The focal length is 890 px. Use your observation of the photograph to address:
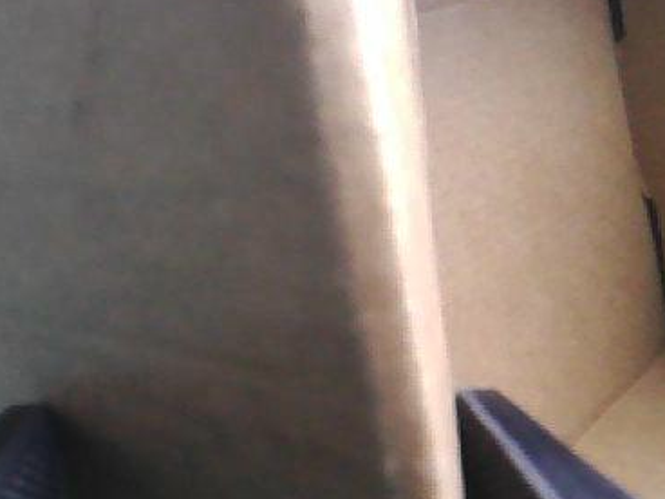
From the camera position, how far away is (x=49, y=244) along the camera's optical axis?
0.344ft

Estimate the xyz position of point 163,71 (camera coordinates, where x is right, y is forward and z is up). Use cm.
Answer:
(-1.6, 8.5, 1.7)

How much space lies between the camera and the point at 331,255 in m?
0.081

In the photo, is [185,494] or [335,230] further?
[185,494]

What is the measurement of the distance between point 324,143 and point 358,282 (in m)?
0.013

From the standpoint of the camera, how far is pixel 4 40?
0.096m

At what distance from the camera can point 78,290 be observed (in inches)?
4.12

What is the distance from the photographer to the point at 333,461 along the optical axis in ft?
0.296

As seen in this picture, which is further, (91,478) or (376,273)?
(91,478)

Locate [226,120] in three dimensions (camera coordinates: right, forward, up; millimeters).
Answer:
(-10, 82, 12)

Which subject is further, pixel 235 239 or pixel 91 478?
pixel 91 478

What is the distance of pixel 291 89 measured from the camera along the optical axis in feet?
0.252

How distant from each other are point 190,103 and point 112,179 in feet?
0.051

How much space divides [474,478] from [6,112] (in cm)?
7.0

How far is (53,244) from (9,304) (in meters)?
0.016

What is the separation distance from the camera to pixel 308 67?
0.075m

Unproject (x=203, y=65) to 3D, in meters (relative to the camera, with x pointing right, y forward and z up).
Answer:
(-0.012, 0.082, 0.017)

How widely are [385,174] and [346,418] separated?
0.080 feet

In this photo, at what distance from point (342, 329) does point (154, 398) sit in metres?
0.031

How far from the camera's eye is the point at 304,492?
3.70 inches

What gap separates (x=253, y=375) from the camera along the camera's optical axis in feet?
0.303
